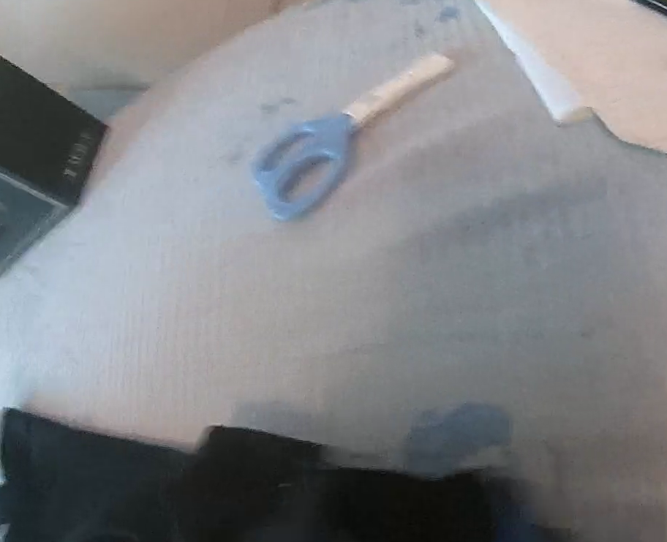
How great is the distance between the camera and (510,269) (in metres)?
0.157

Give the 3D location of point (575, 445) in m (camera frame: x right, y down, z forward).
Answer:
(0.077, 0.053, 0.121)

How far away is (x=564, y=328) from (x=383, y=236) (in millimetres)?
86

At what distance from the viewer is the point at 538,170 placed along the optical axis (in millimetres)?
167

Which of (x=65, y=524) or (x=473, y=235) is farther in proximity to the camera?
(x=65, y=524)

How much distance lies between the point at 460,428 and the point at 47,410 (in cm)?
35.3

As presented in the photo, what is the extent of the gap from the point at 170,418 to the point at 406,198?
0.543 ft

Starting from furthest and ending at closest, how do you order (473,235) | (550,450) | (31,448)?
1. (31,448)
2. (473,235)
3. (550,450)

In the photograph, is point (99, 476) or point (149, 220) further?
point (149, 220)

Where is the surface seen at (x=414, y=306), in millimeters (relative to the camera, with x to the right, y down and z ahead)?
(31, 13, 173)

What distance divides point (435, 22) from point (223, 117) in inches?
6.29

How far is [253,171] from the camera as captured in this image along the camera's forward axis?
0.262m

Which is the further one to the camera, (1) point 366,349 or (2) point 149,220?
(2) point 149,220

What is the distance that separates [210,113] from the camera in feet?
1.084

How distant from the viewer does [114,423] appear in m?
0.257

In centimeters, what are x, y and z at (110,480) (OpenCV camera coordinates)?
(-14.6, 12.0, 23.9)

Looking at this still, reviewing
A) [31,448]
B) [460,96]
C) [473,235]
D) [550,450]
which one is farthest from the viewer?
[31,448]

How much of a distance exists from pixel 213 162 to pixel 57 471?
25.3cm

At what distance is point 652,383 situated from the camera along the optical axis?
4.53 inches

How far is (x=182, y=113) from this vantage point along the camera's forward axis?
36.1 centimetres

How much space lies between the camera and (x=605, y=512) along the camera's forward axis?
0.107 meters

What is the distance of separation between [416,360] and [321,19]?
0.274m

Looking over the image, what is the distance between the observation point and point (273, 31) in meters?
0.341
